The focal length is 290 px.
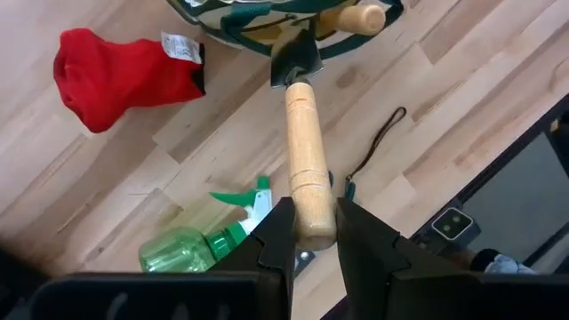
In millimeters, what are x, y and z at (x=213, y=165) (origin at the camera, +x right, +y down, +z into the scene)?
(-91, 4, 363)

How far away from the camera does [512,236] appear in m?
1.775

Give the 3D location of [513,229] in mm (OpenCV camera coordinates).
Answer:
(1409, 416, 1765)

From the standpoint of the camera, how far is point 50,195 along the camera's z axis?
33.3cm

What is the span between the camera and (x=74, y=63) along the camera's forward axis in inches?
10.13

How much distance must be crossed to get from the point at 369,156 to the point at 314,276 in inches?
7.70

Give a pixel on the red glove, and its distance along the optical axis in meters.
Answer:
[125,66], 0.265 meters

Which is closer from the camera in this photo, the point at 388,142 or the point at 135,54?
the point at 135,54

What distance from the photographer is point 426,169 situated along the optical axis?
0.424 meters

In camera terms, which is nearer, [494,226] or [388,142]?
[388,142]

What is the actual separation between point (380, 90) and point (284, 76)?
23.7 cm

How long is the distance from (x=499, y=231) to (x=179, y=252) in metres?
2.042

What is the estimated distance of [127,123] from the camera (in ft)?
1.087

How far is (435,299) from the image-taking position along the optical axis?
0.138 feet

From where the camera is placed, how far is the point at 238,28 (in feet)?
0.660

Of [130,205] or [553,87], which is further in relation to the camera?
[553,87]

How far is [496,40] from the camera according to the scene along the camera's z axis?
39.6cm

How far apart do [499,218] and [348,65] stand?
187.5 centimetres
